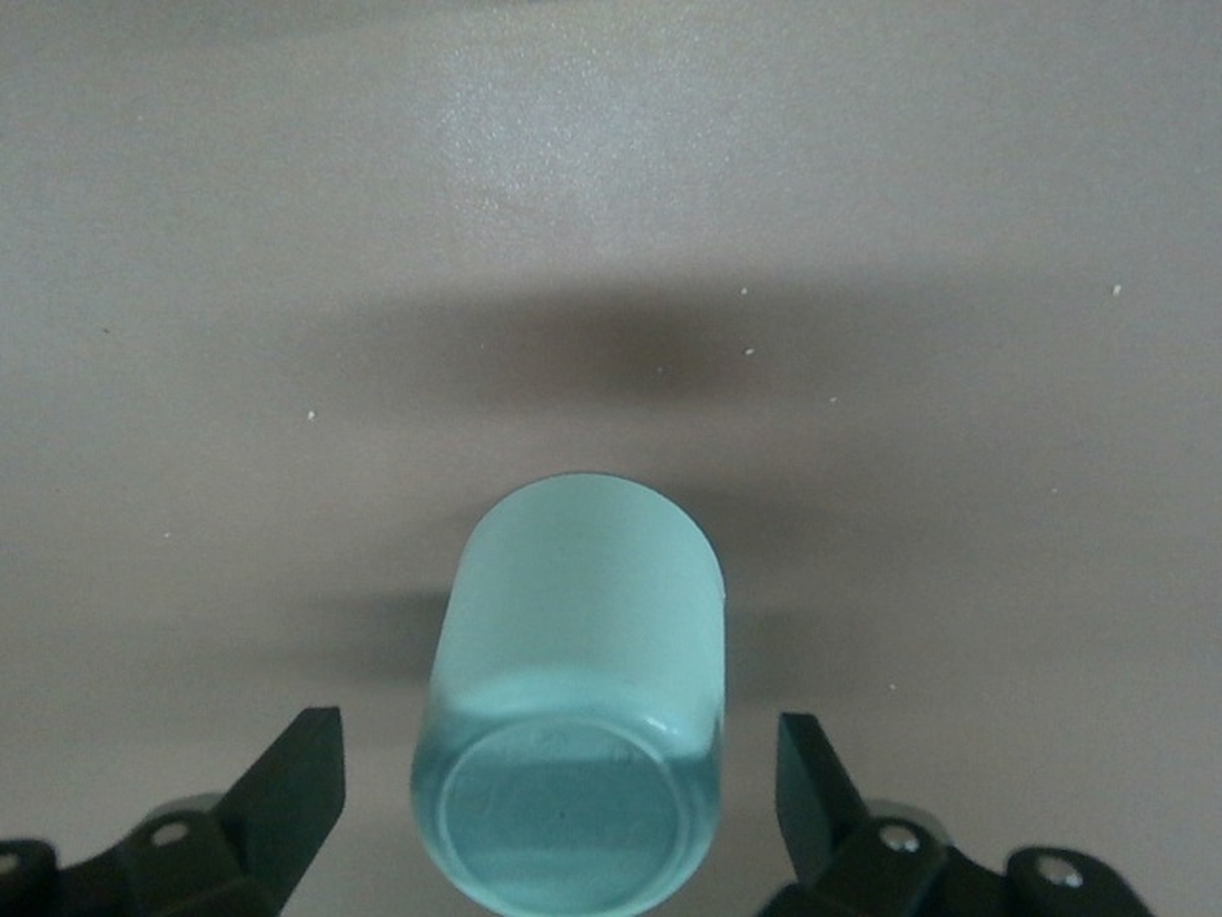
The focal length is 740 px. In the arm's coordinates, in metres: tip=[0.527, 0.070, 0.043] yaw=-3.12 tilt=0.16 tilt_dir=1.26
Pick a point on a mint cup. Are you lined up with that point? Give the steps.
Mint cup: at (573, 736)
Where the gripper would land: (567, 730)
Gap right in the image ≈ 0.006 m
Gap up in the image ≈ 0.025 m
Image right, in the arm's axes = (cos(yaw), sin(yaw)) = (cos(-3.12), sin(-3.12)) = (-1.000, -0.022)
Image up, in the arm's axes = (-sin(yaw), cos(yaw)) = (0.022, -1.000)
Move = gap right × image right + gap up × image up = 0.006 × (-1.000, -0.022) + 0.025 × (0.022, -1.000) = (-0.005, -0.025) m
Target = tip + move = (0.527, 0.070) + (-0.005, -0.025) = (0.522, 0.045) m
Distance to move = √((-0.005)² + (-0.025)²) = 0.025 m
Lined up (within 0.02 m)? 0.025 ≥ 0.02, so no
